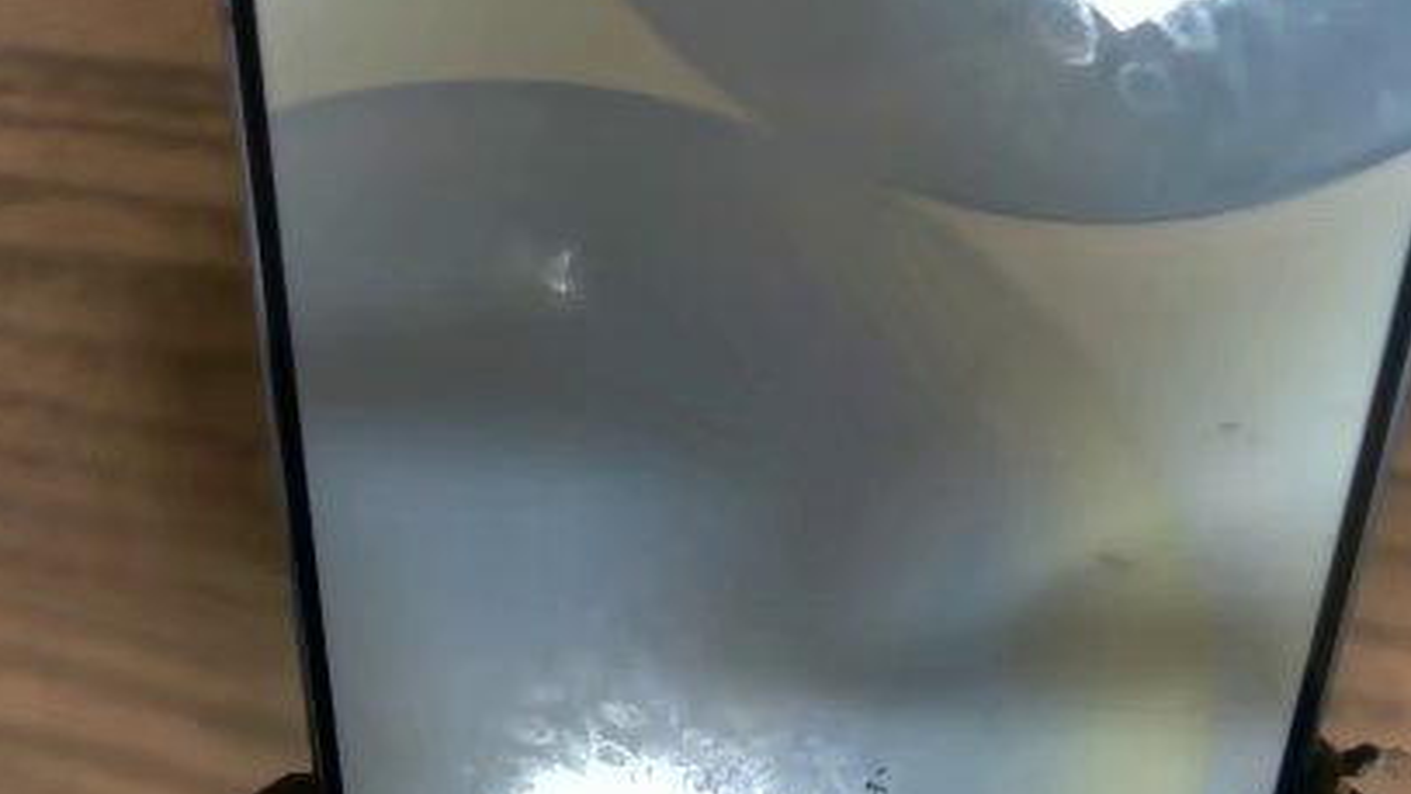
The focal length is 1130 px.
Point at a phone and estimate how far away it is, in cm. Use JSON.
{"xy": [858, 157], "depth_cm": 6.9}
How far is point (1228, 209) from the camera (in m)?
0.069
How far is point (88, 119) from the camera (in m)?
0.086
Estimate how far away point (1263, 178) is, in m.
0.069
